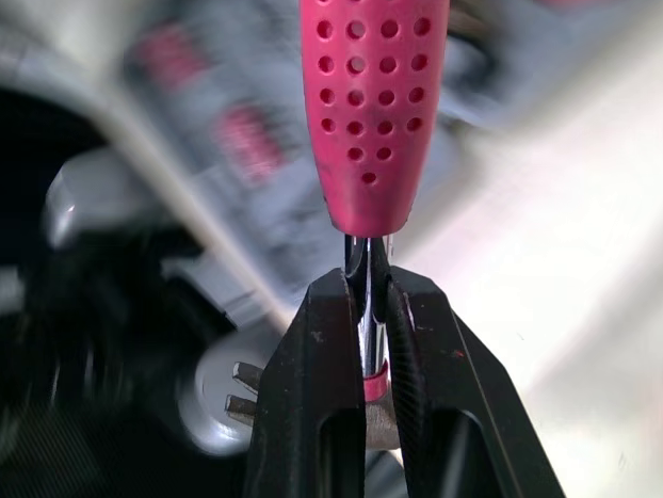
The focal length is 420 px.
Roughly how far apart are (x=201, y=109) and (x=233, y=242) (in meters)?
0.079

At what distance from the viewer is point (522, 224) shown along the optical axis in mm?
178

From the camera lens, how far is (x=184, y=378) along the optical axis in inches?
13.98

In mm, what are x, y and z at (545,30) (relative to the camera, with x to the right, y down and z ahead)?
(82, -84, 158)

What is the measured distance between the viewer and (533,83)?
0.161m

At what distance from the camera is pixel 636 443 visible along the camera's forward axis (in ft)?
0.554

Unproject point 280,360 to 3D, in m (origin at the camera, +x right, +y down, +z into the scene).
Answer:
(-0.008, 0.018, 0.067)

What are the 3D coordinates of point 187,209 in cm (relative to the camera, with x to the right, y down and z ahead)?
(-9.3, -2.6, 26.9)

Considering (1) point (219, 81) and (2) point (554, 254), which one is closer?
(2) point (554, 254)

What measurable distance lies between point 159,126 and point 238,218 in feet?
0.268

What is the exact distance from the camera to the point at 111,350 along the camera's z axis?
12.70 inches

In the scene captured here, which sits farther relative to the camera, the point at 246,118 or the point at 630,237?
the point at 246,118

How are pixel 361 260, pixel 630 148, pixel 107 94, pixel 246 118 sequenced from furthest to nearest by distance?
pixel 107 94
pixel 246 118
pixel 630 148
pixel 361 260

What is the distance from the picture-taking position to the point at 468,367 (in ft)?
0.208

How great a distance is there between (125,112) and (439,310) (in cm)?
29.0

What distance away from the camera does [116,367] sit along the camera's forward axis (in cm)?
31.9

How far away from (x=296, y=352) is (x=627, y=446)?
17.6 cm

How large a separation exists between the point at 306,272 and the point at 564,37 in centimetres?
15.2

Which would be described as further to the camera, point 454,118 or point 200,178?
point 200,178

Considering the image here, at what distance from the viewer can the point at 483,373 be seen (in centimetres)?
6.3

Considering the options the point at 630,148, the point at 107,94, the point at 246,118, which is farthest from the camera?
the point at 107,94

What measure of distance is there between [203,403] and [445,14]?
346 mm

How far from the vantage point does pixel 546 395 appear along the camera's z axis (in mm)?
182
